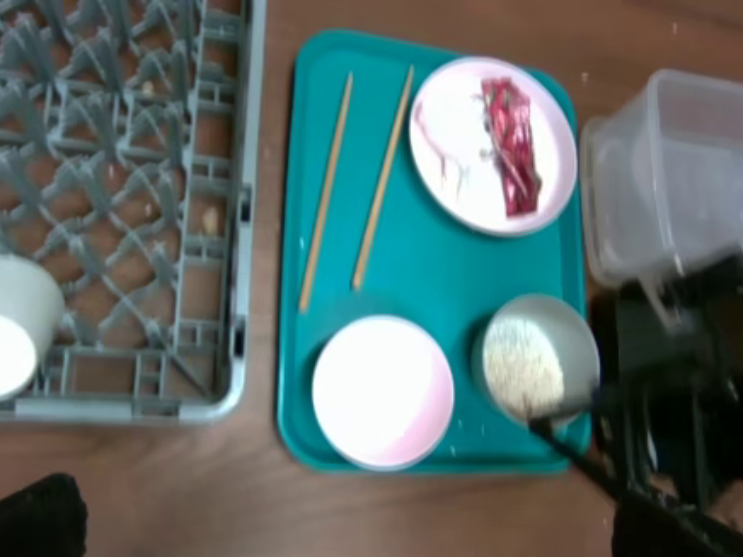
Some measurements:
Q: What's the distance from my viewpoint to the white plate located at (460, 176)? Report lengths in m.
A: about 0.547 m
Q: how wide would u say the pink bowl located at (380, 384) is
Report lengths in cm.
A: about 11.7 cm
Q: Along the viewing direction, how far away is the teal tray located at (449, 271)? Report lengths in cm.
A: about 53.4 cm
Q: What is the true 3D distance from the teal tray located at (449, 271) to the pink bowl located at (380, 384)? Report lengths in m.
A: about 0.136 m
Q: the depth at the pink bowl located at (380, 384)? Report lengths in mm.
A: about 473 mm
